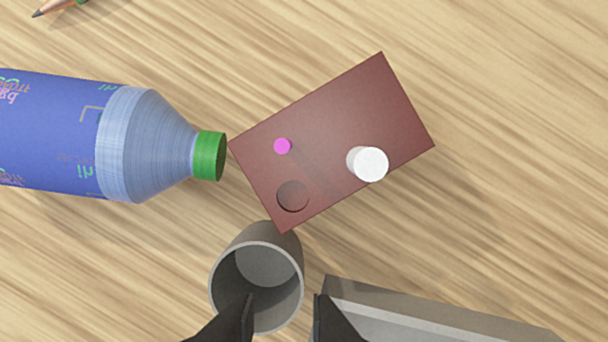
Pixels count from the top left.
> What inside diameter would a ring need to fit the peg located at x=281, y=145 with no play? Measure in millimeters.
~7 millimeters.
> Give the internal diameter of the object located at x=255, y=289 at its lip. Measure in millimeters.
~48 millimeters.
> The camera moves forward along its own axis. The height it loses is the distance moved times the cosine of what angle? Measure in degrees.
~4°.
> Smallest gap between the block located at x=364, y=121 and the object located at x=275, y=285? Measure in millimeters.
~7 millimeters.
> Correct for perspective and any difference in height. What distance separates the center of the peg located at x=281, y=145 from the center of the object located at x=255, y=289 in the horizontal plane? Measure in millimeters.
~78 millimeters.
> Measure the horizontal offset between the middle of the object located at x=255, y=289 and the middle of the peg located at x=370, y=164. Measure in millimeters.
~87 millimeters.
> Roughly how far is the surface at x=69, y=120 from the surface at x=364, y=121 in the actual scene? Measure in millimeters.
~153 millimeters.
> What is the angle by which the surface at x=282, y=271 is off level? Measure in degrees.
~0°.
